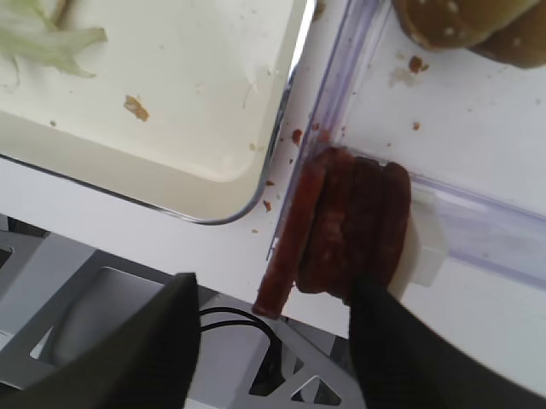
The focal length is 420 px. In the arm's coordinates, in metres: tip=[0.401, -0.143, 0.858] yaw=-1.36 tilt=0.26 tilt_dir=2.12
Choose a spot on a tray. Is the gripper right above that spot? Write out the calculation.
Tray: pixel (209, 66)
Where the gripper would land: (283, 281)
Gap right in the image ≈ -0.052 m
Gap up in the image ≈ 0.050 m
Image right, in the arm's axes = (cos(yaw), sin(yaw)) = (cos(-1.36), sin(-1.36)) = (0.209, -0.978)
Image up, in the arm's axes = (-sin(yaw), cos(yaw)) = (0.978, 0.209)
Move = gap right × image right + gap up × image up = -0.052 × (0.209, -0.978) + 0.050 × (0.978, 0.209) = (0.038, 0.061) m
Target = tip + move = (0.401, -0.143) + (0.038, 0.061) = (0.439, -0.082) m
Length of the move = √(0.038² + 0.061²) = 0.072 m
Lined up (within 0.02 m)? 0.072 ≥ 0.02, so no
